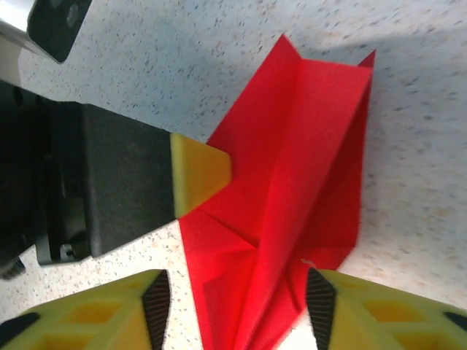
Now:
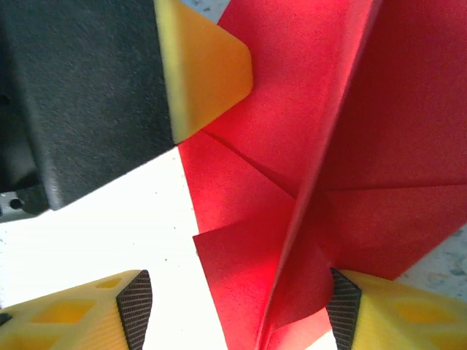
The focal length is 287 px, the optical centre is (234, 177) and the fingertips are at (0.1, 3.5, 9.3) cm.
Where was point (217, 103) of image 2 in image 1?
[206, 192]
